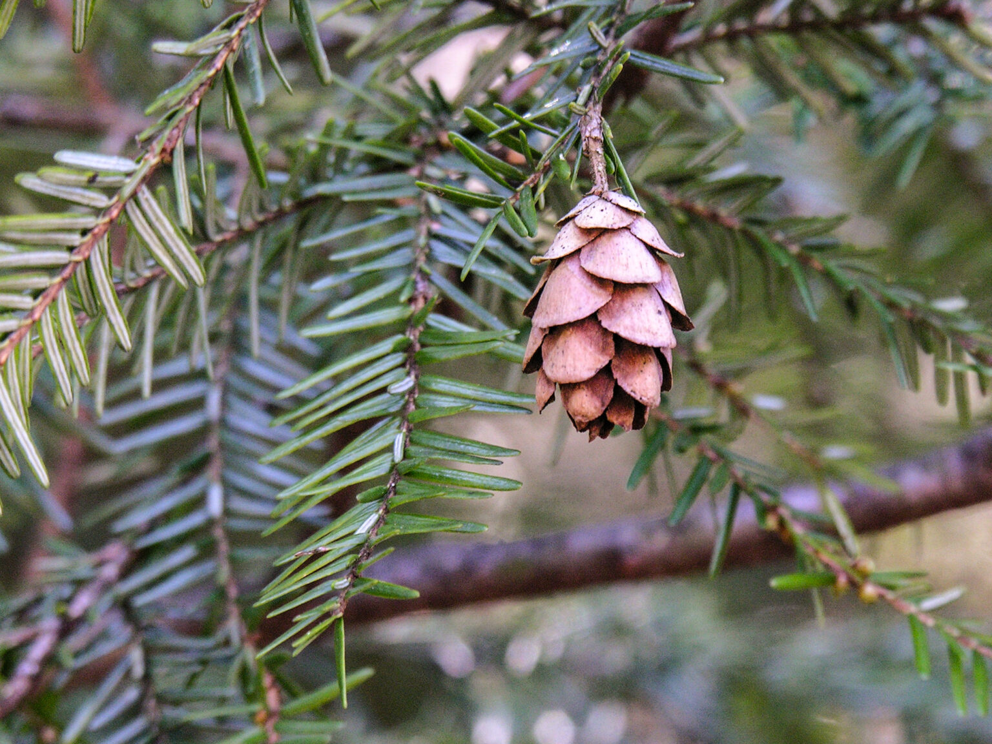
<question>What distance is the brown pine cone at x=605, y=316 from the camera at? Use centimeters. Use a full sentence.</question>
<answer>Measured from the camera, the brown pine cone at x=605, y=316 is 9.4 cm away.</answer>
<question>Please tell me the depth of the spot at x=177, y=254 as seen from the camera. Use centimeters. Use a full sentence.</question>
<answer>Seen from the camera, the spot at x=177, y=254 lies at a depth of 10.2 cm.</answer>
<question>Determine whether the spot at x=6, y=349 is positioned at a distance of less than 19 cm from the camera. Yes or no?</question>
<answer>yes</answer>
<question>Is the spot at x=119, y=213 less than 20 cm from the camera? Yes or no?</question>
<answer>yes</answer>
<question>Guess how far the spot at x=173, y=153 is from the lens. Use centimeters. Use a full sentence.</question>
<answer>From where the picture was taken, the spot at x=173, y=153 is about 10.0 cm away.</answer>
